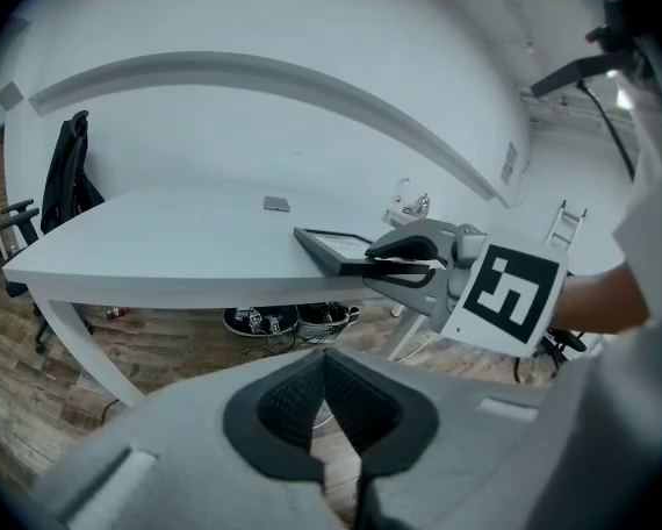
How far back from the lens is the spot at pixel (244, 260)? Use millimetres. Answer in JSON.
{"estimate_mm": 225}
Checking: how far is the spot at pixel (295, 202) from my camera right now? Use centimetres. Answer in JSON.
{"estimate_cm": 66.0}
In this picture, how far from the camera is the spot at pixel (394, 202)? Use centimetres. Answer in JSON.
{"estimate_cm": 149.9}
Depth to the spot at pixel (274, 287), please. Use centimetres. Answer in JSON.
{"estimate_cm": 22.3}
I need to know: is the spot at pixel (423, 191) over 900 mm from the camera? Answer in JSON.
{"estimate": true}
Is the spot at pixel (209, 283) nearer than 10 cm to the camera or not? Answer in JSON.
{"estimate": false}
